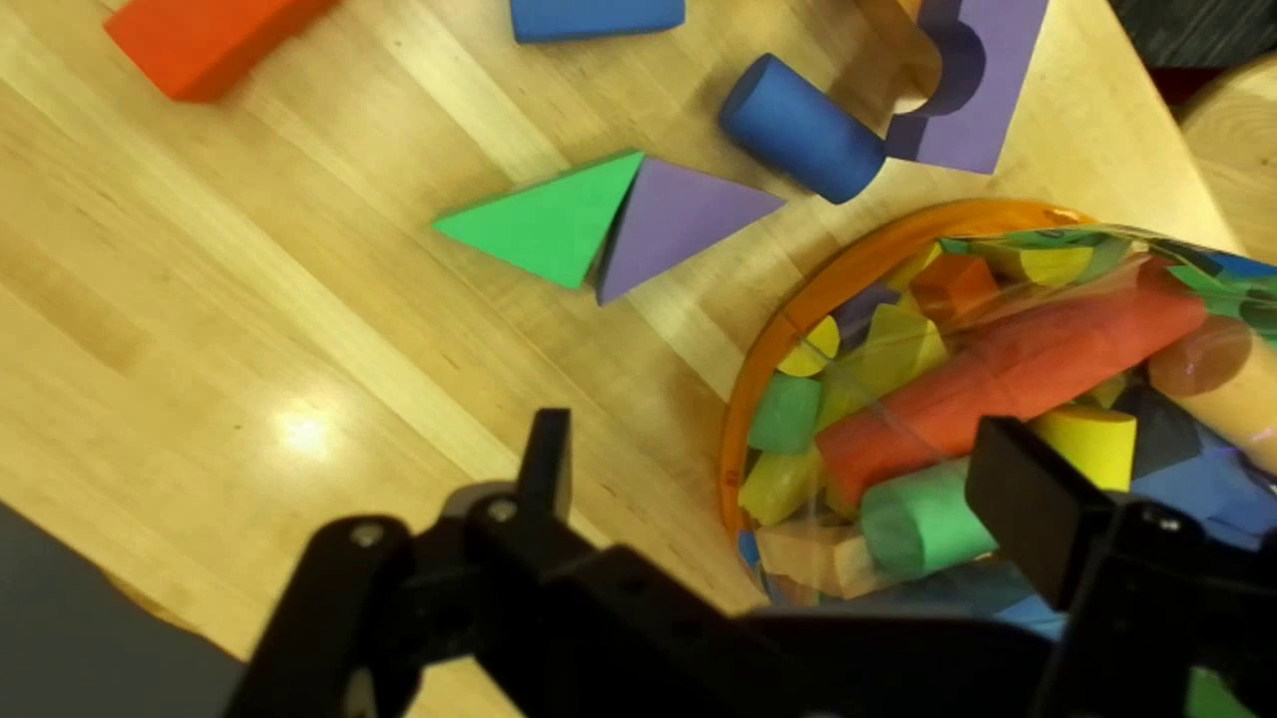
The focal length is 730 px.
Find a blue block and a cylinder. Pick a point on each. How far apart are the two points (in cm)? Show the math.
Blue block: at (782, 121), depth ≈ 33.5 cm
Cylinder: at (1212, 370), depth ≈ 28.3 cm
Gap across the image ≈ 19.3 cm
Depth gap = 33.5 - 28.3 = 5.2 cm
Total distance = √(gap across the image² + depth gap²) = √(19.3² + 5.2²) = 20.0 cm
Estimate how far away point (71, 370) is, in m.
0.36
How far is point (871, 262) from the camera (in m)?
0.37
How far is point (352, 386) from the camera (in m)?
0.38
